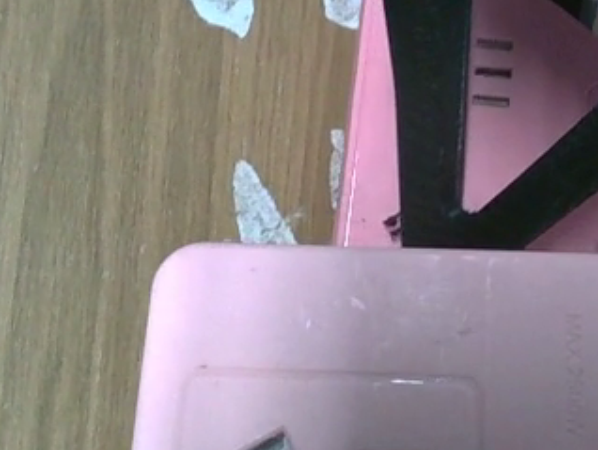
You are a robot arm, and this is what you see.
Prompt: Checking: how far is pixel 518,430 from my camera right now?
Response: Depth: 7.2 cm.

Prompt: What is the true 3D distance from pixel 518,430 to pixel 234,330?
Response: That's roughly 3.1 cm.

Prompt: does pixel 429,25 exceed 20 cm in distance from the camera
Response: No

